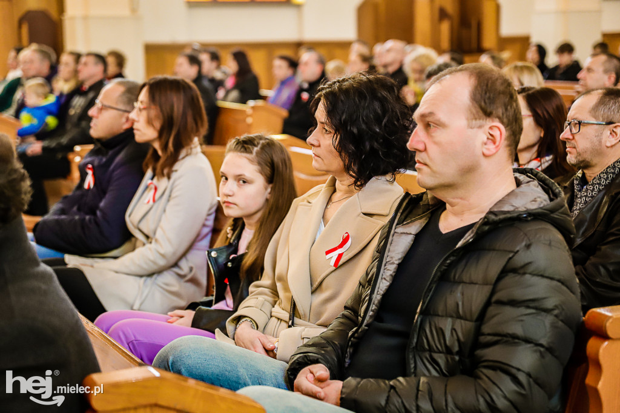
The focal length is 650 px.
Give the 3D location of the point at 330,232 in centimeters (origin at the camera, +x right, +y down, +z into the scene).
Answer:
(7, 8, 203)

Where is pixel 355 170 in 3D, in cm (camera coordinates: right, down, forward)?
(14, -11, 204)

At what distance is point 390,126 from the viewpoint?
2.04m

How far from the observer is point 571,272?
4.61ft

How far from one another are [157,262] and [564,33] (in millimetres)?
10332

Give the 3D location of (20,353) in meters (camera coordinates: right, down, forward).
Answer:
(-0.56, 0.28, 1.26)

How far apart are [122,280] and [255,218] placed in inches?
29.5

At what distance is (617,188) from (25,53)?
25.1ft

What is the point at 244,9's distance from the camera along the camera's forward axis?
12898mm

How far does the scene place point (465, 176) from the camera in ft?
5.05

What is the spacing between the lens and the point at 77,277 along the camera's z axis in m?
2.82

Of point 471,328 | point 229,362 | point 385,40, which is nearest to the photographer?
point 471,328

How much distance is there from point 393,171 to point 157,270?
1270mm

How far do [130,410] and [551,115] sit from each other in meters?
2.25

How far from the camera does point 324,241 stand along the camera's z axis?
80.1 inches

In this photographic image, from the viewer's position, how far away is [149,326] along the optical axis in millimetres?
2291

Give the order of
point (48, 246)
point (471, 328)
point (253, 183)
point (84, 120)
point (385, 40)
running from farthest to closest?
point (385, 40), point (84, 120), point (48, 246), point (253, 183), point (471, 328)

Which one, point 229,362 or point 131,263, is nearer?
point 229,362

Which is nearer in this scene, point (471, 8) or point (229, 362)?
point (229, 362)

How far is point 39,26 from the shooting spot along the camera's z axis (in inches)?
419

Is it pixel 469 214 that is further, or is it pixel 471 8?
pixel 471 8

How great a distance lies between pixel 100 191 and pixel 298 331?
1685 mm

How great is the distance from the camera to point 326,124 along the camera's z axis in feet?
6.70
